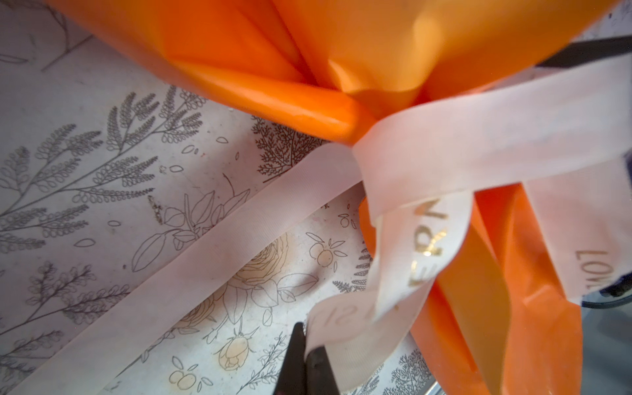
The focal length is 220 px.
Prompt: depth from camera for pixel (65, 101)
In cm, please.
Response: 8.8

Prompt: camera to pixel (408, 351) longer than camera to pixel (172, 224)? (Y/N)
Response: Y

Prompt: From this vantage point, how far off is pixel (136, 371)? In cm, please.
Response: 10.9

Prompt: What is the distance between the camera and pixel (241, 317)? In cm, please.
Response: 12.4

